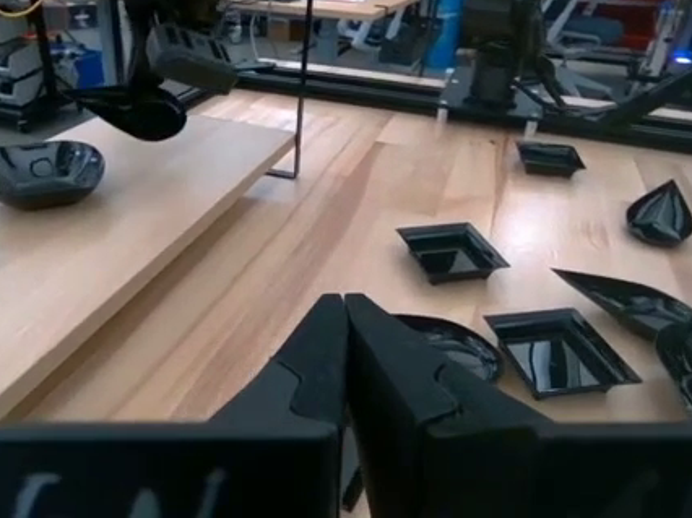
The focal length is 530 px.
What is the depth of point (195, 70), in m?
0.340
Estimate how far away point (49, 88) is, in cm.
287.9
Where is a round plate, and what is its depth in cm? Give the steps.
Pixel: (447, 336)
Endpoints: (417, 315), (502, 371)
Size in pixels = √((502 − 417)² + (371 − 315)²) = 102 px
Physical size ≈ 5.7 cm
Depth = focal length × physical size / size in pixels = 530 × 5.7 / 102 = 29.6 cm
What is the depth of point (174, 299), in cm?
35.2
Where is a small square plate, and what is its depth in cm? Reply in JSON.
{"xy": [458, 257], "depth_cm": 39.1}
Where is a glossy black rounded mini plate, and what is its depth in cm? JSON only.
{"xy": [39, 176], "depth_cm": 37.4}
